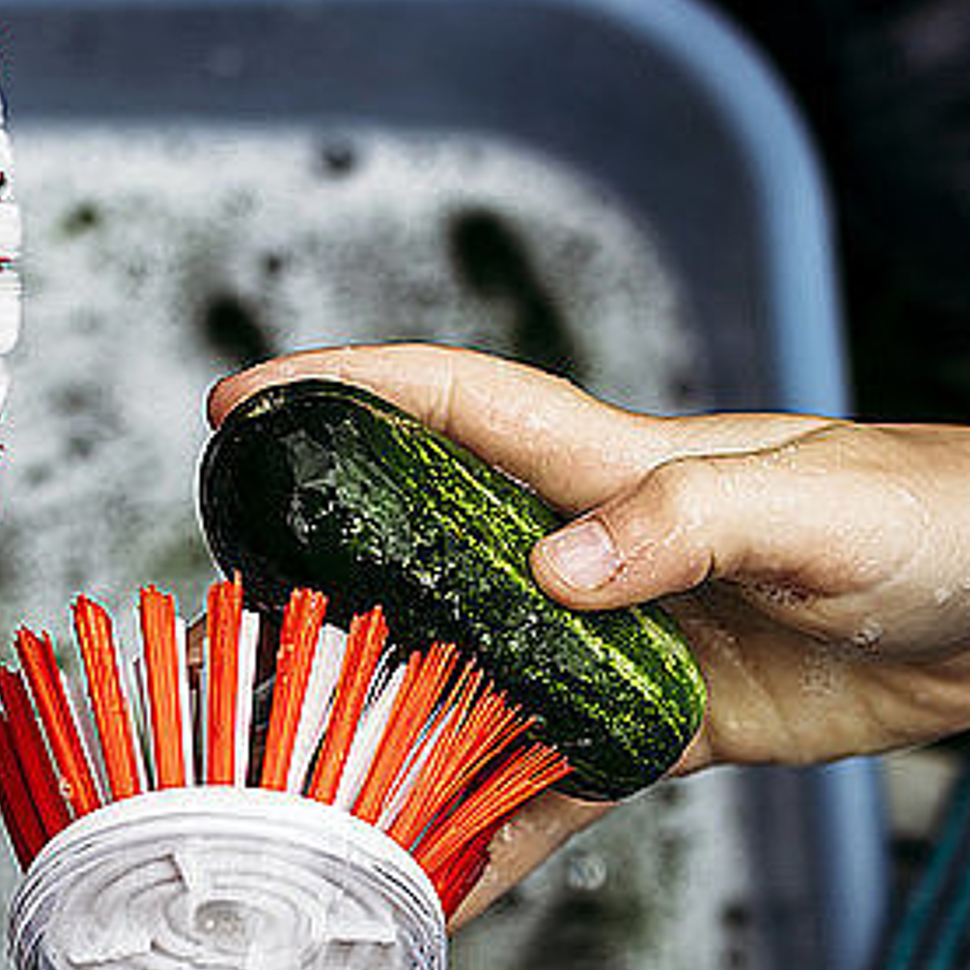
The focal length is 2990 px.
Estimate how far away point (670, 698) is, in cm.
41.0
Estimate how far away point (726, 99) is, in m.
0.58
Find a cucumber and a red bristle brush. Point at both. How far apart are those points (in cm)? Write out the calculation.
Cucumber: pixel (442, 572), depth ≈ 39.1 cm
Red bristle brush: pixel (302, 737), depth ≈ 38.0 cm
Gap in the image plane ≈ 2.8 cm
Depth gap = 39.1 - 38.0 = 1.1 cm
Total distance = √(gap in the image plane² + depth gap²) = √(2.8² + 1.1²) = 3.0 cm
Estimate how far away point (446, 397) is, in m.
0.45
